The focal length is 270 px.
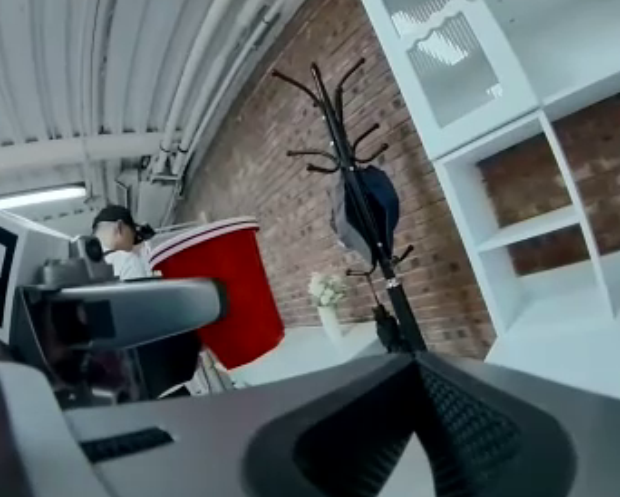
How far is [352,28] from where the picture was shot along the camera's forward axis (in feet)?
3.48

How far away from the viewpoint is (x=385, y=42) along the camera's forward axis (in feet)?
2.05

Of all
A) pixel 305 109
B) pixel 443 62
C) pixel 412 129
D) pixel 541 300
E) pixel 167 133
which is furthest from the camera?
pixel 167 133

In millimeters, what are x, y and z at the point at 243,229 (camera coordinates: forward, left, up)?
(181, 42, 11)

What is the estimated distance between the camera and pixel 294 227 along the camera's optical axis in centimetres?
177.0

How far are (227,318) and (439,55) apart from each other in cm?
71.2

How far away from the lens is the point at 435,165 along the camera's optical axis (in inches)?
24.22

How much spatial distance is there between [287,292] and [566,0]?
215.6 cm

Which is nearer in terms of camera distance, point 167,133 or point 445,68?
point 445,68

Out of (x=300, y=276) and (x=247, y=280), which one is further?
(x=300, y=276)

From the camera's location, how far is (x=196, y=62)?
1551 millimetres

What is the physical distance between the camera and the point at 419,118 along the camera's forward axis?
0.60 metres

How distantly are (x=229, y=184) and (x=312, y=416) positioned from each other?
8.381 ft

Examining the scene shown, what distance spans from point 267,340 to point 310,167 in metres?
0.67

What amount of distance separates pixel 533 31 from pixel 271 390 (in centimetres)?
96.9

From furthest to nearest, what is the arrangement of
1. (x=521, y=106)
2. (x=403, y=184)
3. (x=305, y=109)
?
(x=305, y=109) > (x=403, y=184) > (x=521, y=106)

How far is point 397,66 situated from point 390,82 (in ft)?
1.39

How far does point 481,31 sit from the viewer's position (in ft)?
1.35

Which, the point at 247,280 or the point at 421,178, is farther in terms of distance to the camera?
the point at 421,178

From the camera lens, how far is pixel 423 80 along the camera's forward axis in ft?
1.88

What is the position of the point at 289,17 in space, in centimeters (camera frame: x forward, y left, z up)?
(140.4, 23.7, 137.2)

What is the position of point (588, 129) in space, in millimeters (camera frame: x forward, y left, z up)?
(458, -764, 342)

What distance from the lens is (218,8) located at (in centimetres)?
119.8
